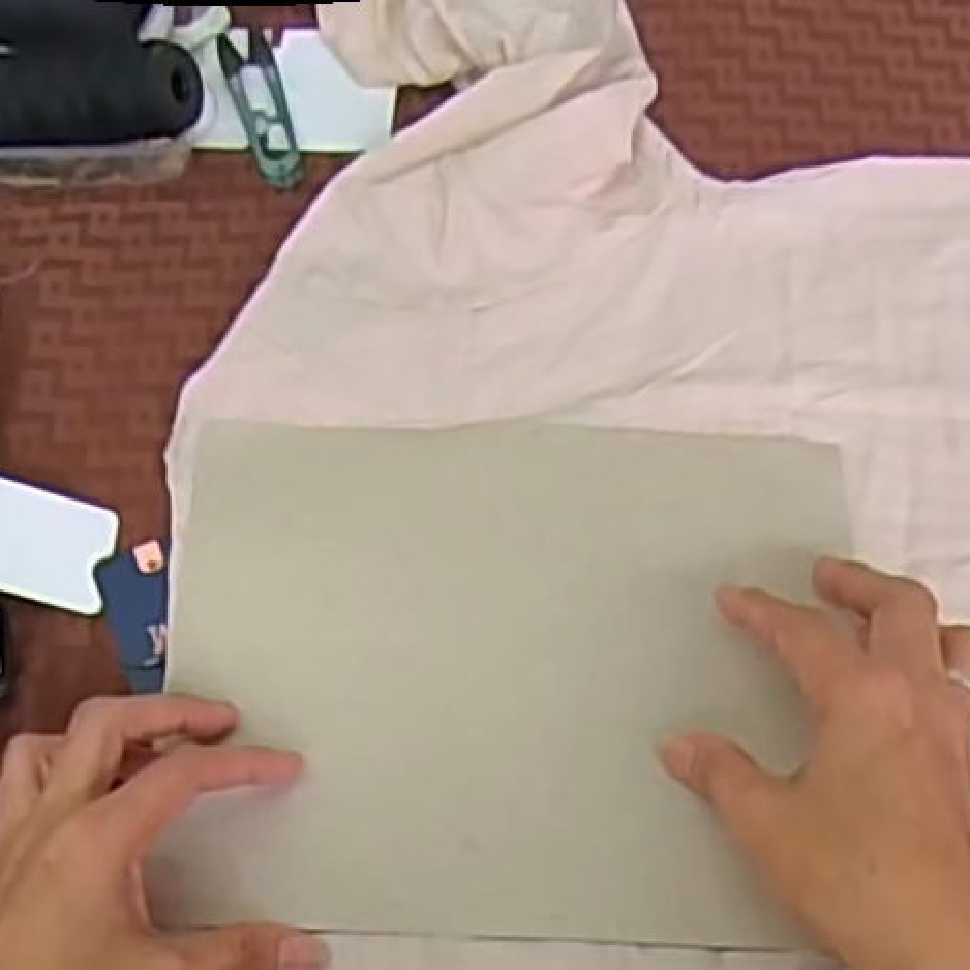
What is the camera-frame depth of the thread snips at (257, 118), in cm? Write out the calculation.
Opposite edges: (245, 28), (292, 189)
Physical size across the line of sight: about 7.7 cm
Size in pixels = sqrt((292 - 245)^2 + (189 - 28)^2) = 168 px
Focal length: about 1280 px
Distance from the camera = focal length * physical size / size in pixels = 1280 * 7.7 / 168 = 58.7 cm
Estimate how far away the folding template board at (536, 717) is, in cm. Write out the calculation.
Opposite edges: (175, 544), (850, 544)
Physical size across the line of sight: about 24.9 cm
Size in pixels = 850 - 175 = 675 px
Distance from the camera = focal length * physical size / size in pixels = 1280 * 24.9 / 675 = 47.2 cm
